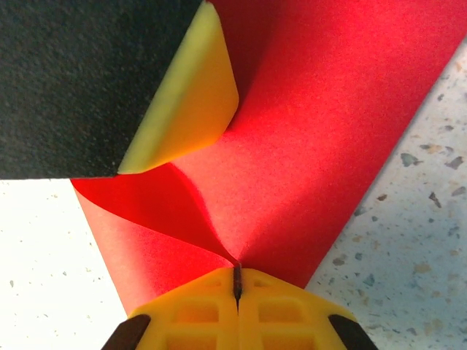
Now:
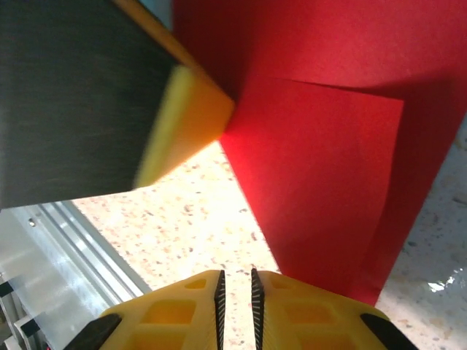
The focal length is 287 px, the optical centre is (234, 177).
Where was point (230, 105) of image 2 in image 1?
moved
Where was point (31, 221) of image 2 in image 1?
out of view
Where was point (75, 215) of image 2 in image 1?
out of view
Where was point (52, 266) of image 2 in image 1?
out of view
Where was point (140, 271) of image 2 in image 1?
out of view
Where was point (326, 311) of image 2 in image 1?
on the gripper
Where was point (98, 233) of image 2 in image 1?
out of view
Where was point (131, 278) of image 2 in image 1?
out of view
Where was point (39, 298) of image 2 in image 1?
out of view
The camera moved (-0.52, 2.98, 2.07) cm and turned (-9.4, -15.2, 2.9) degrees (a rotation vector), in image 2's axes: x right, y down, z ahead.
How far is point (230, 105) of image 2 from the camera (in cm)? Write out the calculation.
Same point in image 1: it moved, so can't triangulate
Estimated depth ~ 9.6 cm
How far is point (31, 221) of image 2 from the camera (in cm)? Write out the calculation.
Same point in image 1: out of view, so can't triangulate
Estimated depth ~ 32.6 cm
